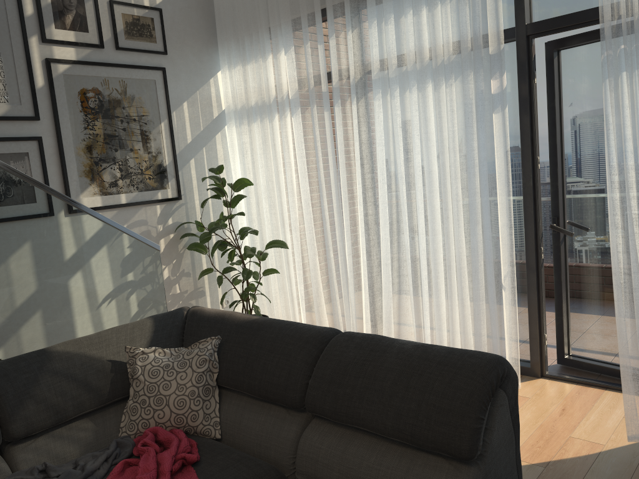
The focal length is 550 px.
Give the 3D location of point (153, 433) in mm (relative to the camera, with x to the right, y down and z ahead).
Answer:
(-620, 727, 2069)

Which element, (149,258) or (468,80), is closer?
(149,258)

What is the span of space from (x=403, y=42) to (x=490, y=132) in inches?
31.3

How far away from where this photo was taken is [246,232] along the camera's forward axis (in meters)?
4.18

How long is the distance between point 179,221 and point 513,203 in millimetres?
2433

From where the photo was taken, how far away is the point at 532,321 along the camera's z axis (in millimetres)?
3307

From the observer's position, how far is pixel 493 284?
3181mm

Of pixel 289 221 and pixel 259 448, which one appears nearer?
pixel 259 448

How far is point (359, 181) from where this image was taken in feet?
12.1

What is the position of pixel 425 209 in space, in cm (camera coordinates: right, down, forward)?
(66, -19, 345)

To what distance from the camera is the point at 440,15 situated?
3205 millimetres

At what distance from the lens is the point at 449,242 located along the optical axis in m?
3.33

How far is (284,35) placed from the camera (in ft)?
12.7

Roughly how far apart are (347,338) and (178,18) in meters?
3.23

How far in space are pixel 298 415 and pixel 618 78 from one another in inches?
82.0

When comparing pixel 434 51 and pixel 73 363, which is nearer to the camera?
pixel 73 363

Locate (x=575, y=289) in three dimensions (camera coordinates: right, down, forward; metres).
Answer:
(1.55, 0.30, 3.36)

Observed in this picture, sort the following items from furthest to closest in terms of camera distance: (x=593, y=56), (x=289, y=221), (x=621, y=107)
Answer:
(x=289, y=221), (x=593, y=56), (x=621, y=107)

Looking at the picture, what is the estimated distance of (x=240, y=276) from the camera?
473 centimetres

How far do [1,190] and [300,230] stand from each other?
2.23 metres

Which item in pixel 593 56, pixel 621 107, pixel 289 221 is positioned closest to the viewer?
pixel 621 107

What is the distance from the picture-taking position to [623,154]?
2542mm

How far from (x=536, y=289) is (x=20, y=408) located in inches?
106
